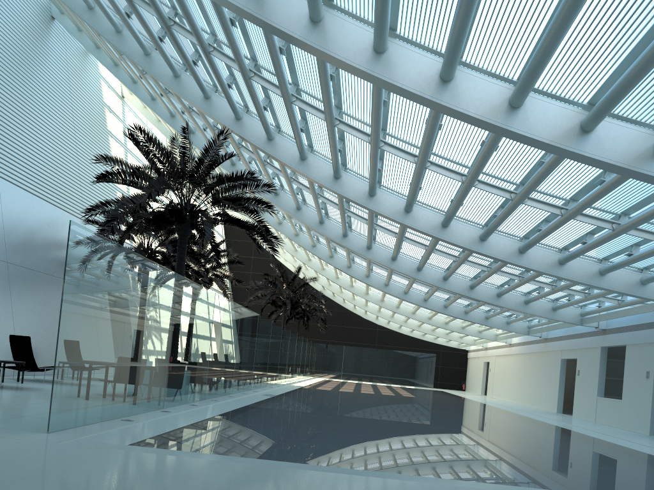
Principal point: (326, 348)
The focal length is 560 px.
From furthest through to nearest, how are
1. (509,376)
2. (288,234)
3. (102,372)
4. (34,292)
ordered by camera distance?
(509,376)
(288,234)
(34,292)
(102,372)

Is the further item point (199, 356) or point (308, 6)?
point (199, 356)

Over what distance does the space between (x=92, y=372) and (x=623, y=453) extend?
31.8 feet

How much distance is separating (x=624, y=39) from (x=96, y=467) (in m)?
35.6

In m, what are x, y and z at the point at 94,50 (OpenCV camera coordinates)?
(-8.54, -10.93, 20.42)

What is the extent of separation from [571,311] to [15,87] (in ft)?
64.1

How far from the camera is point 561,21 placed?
541 centimetres

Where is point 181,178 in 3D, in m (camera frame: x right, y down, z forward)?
(-3.67, -4.28, 14.00)

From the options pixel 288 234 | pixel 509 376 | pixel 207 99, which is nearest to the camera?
pixel 207 99

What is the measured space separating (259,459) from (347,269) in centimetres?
1971

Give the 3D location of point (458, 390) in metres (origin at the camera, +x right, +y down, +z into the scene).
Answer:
(10.25, 3.29, 43.28)

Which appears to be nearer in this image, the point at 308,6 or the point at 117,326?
the point at 308,6

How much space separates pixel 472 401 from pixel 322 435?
19.6 metres

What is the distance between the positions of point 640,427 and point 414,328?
21.9m

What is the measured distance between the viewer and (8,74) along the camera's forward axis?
1730 cm

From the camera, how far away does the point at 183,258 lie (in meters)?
14.3

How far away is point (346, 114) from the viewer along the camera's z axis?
1062 centimetres

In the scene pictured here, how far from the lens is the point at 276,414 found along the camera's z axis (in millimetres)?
12218

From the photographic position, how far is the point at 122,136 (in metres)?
26.0

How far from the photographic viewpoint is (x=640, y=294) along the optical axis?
42.6 ft

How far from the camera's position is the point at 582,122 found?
7.05 meters

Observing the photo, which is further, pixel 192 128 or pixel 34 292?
pixel 192 128

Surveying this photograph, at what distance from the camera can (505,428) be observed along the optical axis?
1406cm
